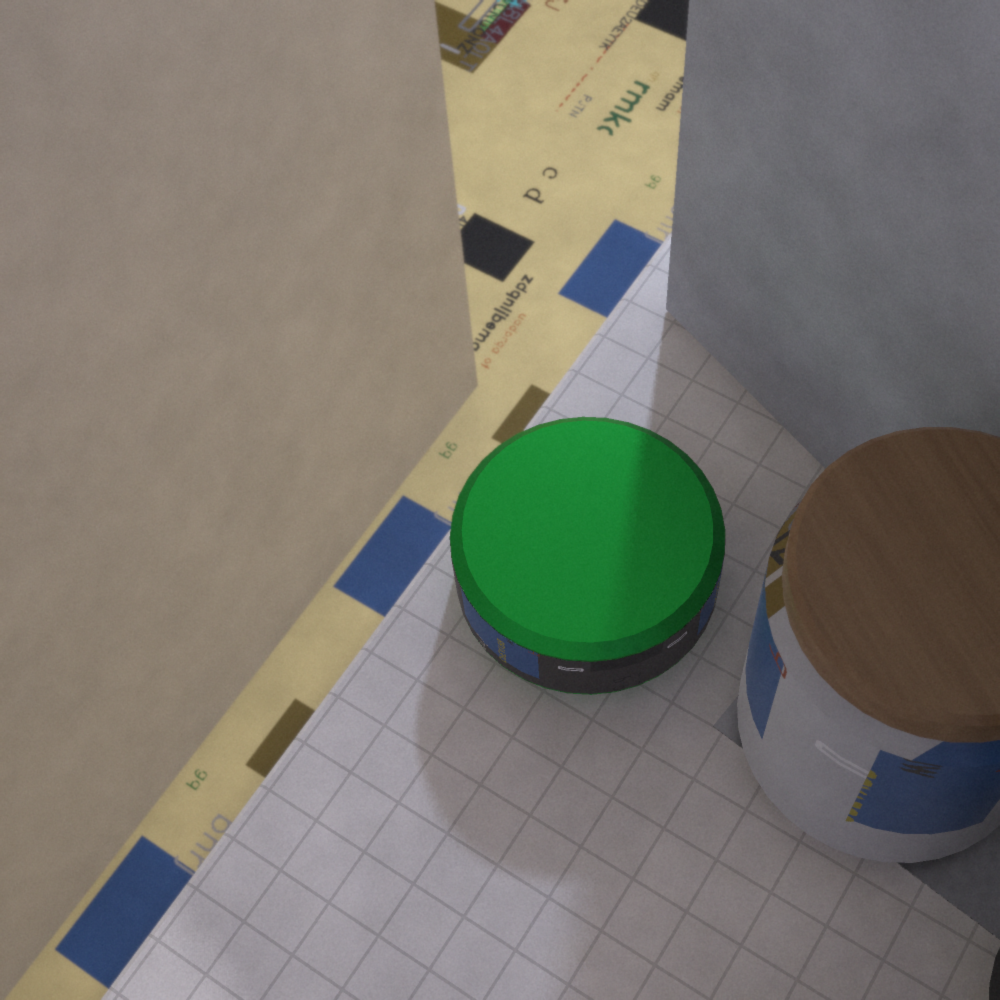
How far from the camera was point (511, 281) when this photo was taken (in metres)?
1.35

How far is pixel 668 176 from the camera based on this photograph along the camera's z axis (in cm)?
140.1

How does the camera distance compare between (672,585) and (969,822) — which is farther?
(672,585)

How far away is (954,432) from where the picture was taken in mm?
389

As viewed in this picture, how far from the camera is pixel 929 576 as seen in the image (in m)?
0.37

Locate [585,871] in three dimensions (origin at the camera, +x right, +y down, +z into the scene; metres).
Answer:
(0.025, 0.110, 0.449)

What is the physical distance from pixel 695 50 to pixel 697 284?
99 millimetres

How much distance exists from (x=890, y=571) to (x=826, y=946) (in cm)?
12.8

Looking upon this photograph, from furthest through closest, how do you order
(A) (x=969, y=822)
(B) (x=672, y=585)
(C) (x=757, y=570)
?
(C) (x=757, y=570), (B) (x=672, y=585), (A) (x=969, y=822)

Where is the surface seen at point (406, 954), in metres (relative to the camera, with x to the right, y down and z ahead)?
(-0.027, 0.132, 0.440)

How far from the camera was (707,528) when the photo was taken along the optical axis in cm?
46.3

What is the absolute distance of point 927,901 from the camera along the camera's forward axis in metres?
0.44

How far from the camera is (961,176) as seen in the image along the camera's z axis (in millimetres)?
364

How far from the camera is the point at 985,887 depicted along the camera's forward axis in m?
0.44

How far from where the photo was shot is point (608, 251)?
1362mm

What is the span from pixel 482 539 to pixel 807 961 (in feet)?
0.51

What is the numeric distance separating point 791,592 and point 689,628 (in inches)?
3.53

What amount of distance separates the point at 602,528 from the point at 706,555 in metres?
0.03

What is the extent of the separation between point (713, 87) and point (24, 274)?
40.2 centimetres

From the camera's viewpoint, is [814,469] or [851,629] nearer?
[851,629]

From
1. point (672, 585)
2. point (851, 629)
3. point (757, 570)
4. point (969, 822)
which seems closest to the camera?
point (851, 629)

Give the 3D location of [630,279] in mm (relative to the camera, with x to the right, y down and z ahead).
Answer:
(116, -195, 1345)

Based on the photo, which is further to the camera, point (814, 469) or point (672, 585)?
point (814, 469)
